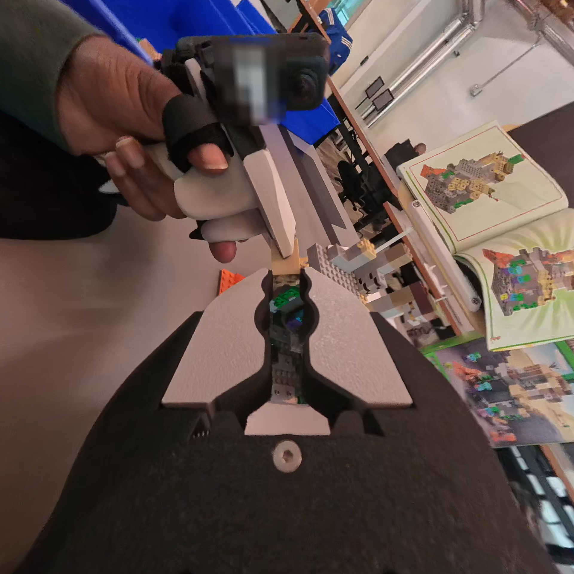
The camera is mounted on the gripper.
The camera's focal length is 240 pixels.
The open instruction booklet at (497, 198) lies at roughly 39.2 cm from the camera.
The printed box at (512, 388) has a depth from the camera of 42.6 cm.
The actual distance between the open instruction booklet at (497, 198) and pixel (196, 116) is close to 47.6 cm.
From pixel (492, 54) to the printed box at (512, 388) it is 552.5 cm.
